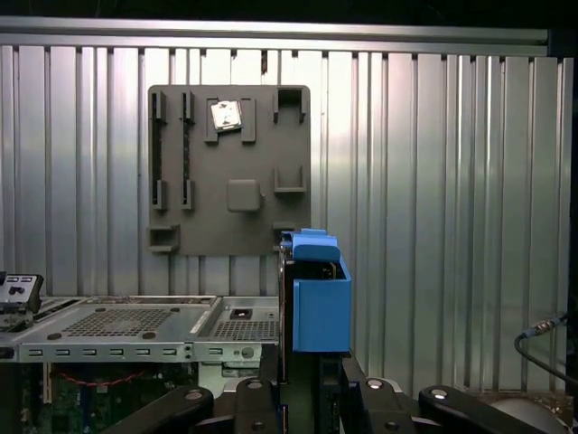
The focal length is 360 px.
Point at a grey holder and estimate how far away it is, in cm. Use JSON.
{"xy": [229, 172], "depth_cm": 45.9}
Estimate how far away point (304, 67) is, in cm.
46.9
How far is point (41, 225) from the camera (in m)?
0.460
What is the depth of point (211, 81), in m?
0.465
